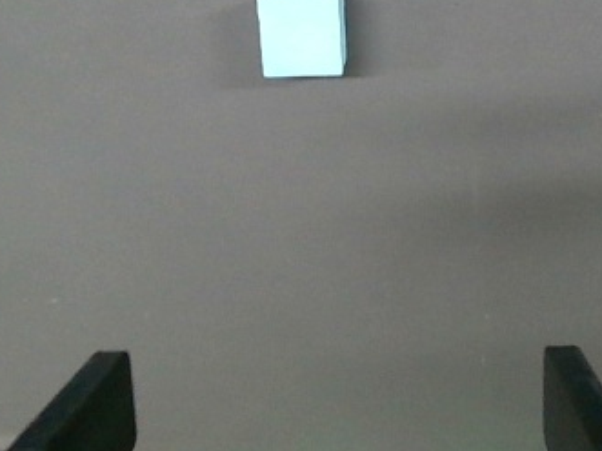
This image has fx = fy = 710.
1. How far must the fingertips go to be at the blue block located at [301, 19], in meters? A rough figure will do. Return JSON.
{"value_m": 0.37}
